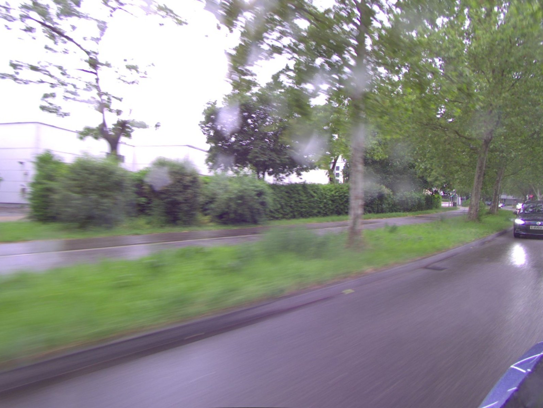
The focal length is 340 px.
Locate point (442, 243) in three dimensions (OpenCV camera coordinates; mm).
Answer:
(5323, 1197, 10873)

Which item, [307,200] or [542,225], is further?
[307,200]

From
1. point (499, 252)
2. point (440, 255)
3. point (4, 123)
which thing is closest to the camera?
point (440, 255)

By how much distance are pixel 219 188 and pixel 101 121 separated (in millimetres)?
6280

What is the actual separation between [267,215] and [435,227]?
8382mm

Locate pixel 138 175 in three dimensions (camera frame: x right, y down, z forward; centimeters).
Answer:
(-628, -128, 1560)

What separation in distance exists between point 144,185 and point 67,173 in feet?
9.35

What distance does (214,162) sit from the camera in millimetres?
23638

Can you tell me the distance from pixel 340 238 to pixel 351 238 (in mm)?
361

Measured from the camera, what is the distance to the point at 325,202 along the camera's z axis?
2525 cm

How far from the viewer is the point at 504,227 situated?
18115 millimetres

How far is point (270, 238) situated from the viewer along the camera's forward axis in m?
8.66

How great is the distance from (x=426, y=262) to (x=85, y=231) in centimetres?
1061

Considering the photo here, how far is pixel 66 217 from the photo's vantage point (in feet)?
36.6

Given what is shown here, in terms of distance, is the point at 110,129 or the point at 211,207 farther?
the point at 110,129

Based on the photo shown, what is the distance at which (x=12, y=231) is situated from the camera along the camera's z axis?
10.1m

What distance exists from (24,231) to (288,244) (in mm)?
8556

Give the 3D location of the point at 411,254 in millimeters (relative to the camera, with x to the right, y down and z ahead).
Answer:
(3580, 1230, 8878)

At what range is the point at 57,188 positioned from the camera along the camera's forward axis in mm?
10511

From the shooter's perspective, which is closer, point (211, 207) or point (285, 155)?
point (211, 207)

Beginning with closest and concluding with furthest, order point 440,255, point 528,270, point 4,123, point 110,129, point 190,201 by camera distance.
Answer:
1. point 528,270
2. point 440,255
3. point 190,201
4. point 110,129
5. point 4,123

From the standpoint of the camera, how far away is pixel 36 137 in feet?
73.5

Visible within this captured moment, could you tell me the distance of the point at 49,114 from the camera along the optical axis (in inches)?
662
